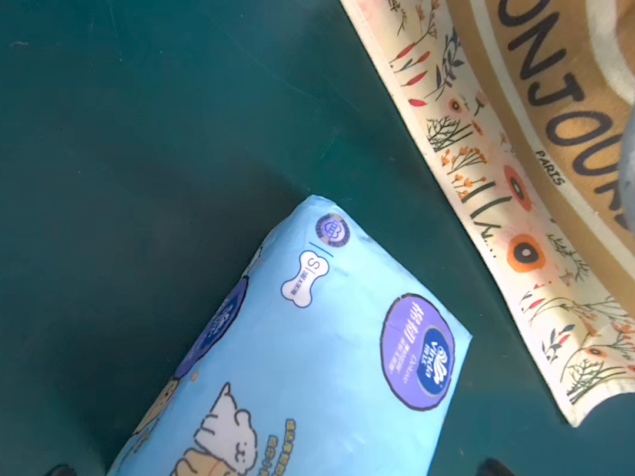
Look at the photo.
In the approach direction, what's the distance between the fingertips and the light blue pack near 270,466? 0.02 meters
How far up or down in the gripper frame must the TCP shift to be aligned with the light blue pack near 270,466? 0.03 meters down
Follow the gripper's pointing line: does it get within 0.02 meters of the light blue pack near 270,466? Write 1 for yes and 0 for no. 0
